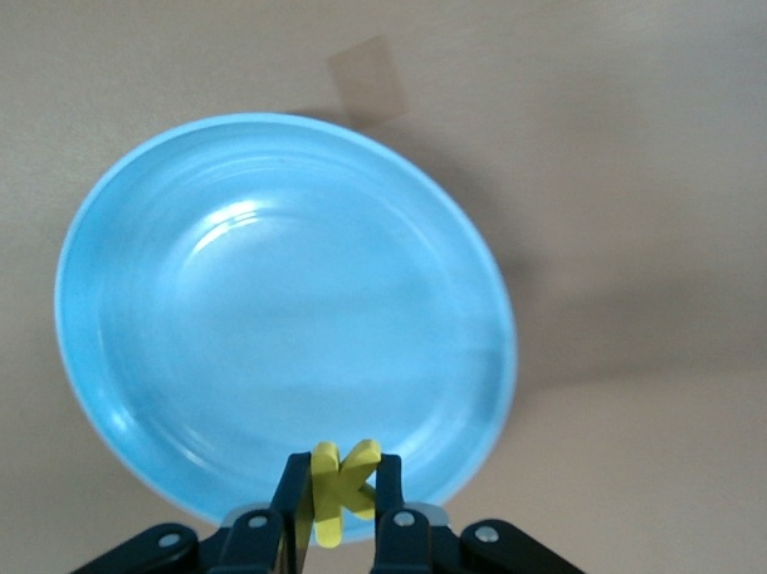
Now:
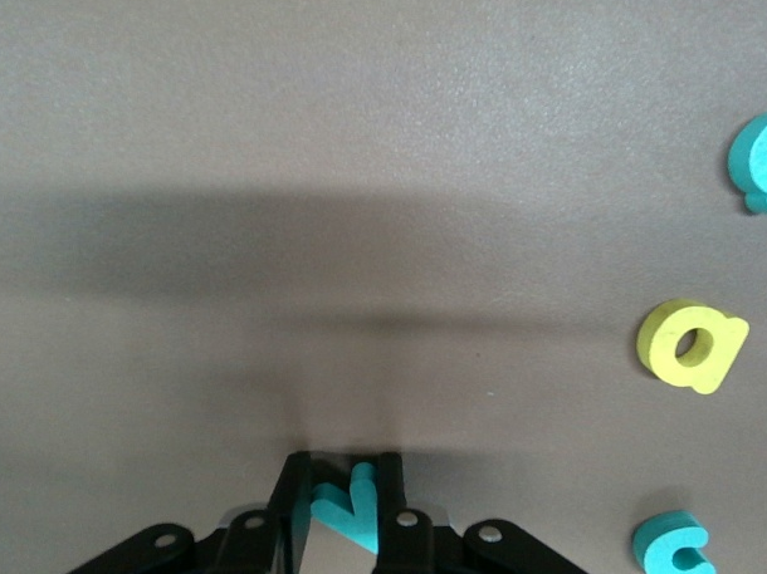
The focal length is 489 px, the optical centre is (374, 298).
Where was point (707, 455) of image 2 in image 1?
out of view
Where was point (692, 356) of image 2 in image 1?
out of view
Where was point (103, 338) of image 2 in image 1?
out of view
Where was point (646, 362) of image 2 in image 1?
out of view
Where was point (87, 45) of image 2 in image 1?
out of view
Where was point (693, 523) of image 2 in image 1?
out of view
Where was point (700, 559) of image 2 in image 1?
out of view
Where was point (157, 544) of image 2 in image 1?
on the gripper
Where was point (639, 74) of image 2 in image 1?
out of view
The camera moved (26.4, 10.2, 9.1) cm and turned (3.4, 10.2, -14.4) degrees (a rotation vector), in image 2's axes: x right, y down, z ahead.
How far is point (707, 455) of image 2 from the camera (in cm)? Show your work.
In image 1: out of view, so can't triangulate
Depth by eye ≈ 15.3 cm
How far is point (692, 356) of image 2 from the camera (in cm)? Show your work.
In image 1: out of view, so can't triangulate
Depth by eye ≈ 14.2 cm
